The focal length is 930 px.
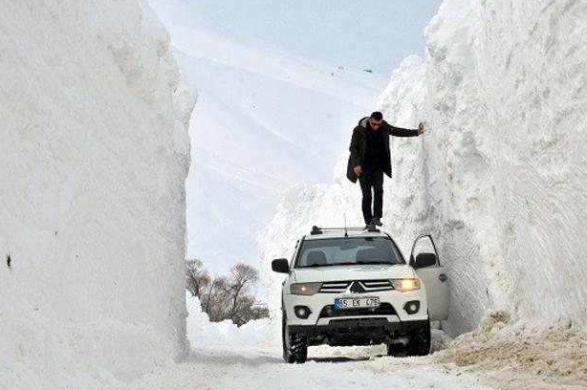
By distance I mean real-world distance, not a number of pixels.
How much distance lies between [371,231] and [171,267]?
3479 millimetres

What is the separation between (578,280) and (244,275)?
6631 cm

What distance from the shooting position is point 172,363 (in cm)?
1099

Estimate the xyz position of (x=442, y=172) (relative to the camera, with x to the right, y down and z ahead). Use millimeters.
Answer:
(2410, -364, 15006)

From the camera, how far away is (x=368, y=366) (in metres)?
8.58

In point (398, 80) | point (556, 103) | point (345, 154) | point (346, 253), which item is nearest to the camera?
point (556, 103)

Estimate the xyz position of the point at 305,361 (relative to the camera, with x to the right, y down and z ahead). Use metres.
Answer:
(0.14, 1.93, 10.77)

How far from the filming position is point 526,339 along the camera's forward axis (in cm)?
933

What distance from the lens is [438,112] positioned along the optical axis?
14633 millimetres

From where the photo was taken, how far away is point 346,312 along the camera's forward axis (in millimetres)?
10092

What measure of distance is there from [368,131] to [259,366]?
5.26 meters

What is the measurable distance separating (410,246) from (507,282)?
5.09 m

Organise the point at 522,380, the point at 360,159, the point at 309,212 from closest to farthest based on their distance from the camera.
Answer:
the point at 522,380 < the point at 360,159 < the point at 309,212

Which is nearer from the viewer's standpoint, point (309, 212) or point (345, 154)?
point (345, 154)

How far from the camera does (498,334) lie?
420 inches

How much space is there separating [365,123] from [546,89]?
5.33 metres

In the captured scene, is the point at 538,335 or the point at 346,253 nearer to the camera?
the point at 538,335

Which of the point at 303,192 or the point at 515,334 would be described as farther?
the point at 303,192

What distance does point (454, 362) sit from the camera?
8438 millimetres

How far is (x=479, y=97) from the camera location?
41.9 feet

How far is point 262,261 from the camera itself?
44379 millimetres

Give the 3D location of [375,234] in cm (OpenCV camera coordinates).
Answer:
(105, 51, 1196)

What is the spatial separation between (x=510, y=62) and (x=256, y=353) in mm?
8544
